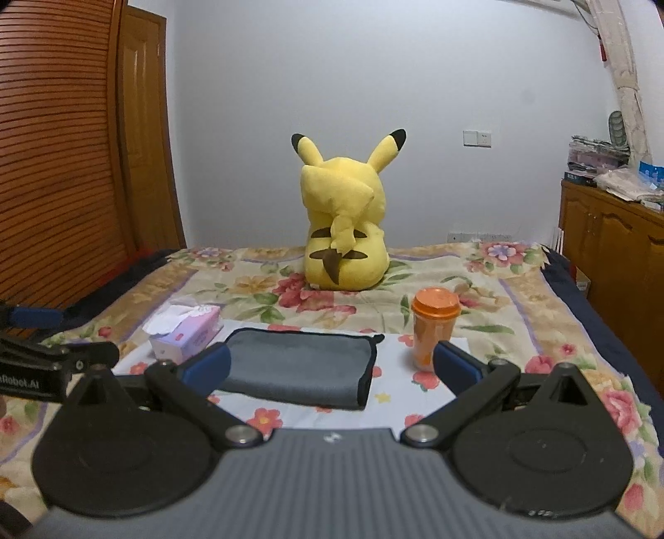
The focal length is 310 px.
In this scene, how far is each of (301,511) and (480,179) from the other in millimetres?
1811

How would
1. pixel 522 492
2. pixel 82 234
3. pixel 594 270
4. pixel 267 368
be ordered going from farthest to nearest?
1. pixel 594 270
2. pixel 82 234
3. pixel 267 368
4. pixel 522 492

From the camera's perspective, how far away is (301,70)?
1.473 m

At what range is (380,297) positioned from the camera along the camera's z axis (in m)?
0.770

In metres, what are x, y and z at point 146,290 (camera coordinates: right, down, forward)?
(-0.573, 0.055, 0.812)

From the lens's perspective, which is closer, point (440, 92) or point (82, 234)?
point (82, 234)

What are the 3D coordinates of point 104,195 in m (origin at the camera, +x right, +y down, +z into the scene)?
(-0.781, -0.261, 0.806)

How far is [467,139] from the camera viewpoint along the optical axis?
57.97 inches

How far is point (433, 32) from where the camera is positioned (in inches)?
49.42

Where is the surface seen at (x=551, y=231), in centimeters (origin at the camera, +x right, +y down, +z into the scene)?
(134.7, -25.4, 154.8)

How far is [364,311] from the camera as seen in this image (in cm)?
72.4

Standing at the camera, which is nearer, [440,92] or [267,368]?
[267,368]

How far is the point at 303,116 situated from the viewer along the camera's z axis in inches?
62.43

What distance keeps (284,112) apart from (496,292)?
1484 millimetres

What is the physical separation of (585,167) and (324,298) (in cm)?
156.8

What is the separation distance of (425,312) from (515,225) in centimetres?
152.3

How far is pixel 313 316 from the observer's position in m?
0.724

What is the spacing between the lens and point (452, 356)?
0.112 metres

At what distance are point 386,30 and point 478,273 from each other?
142.9 cm

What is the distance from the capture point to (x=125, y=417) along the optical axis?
5.2 centimetres

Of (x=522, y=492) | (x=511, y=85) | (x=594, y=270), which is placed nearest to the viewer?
(x=522, y=492)

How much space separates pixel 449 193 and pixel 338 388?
58.31 inches

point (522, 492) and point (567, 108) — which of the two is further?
point (567, 108)
